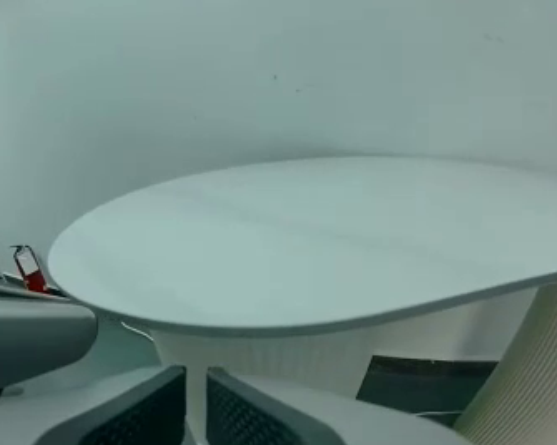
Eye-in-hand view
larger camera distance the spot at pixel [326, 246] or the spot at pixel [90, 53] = The spot at pixel [90, 53].
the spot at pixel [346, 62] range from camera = 58.9 cm.
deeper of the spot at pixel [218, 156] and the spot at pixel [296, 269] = The spot at pixel [218, 156].
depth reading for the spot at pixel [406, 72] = 57.3 cm.
